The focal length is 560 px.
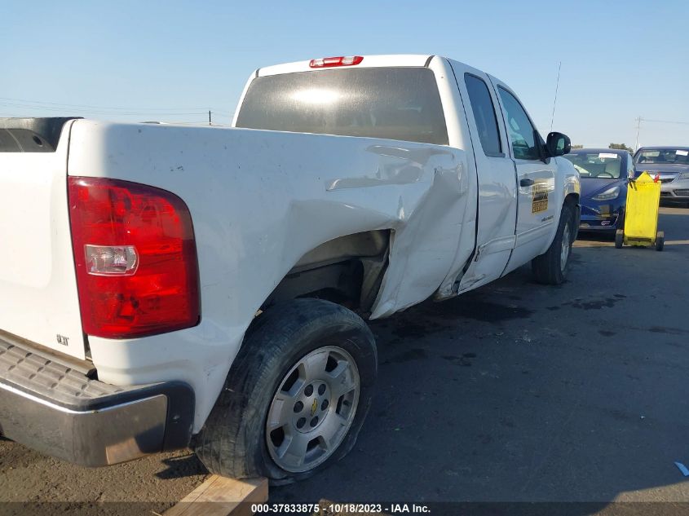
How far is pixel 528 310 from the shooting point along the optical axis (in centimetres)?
530

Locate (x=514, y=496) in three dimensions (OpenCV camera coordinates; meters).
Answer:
(0.76, 1.06, 2.48)

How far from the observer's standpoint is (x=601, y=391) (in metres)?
3.54

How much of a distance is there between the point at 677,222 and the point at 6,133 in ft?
44.1

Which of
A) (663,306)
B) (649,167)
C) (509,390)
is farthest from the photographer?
(649,167)

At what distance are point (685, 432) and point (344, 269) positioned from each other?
81.4 inches

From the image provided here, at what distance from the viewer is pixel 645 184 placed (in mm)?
8344

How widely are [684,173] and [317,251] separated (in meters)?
15.1

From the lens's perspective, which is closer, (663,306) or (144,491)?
(144,491)

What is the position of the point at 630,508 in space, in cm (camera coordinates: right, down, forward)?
(124, 109, 242)

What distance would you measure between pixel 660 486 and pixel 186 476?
7.17ft

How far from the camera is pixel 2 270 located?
2.00 meters

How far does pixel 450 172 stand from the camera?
10.5 feet

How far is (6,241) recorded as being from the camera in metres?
1.94

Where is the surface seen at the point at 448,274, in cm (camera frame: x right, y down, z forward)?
(66, 10, 356)

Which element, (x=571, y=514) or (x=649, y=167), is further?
(x=649, y=167)

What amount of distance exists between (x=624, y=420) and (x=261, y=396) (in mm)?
2219

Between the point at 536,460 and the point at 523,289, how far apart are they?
3.52 metres

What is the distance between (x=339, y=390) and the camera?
2641 mm

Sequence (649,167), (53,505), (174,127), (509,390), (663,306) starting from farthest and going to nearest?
1. (649,167)
2. (663,306)
3. (509,390)
4. (53,505)
5. (174,127)

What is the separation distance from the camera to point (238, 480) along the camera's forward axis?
221 cm

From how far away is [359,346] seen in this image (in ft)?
8.63

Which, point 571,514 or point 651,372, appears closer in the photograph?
point 571,514
